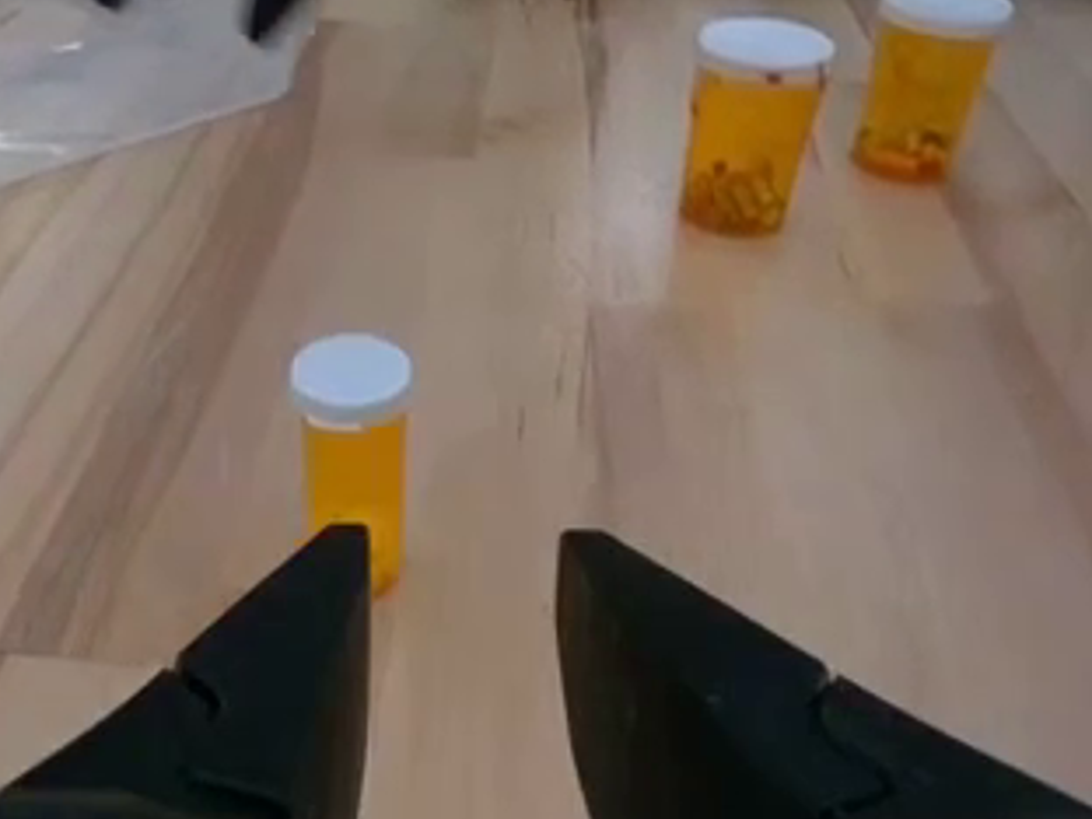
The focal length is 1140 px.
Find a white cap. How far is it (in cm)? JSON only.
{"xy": [936, 5], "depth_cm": 42.2}
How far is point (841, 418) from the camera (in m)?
0.335
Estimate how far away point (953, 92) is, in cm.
43.0
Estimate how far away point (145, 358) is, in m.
0.361
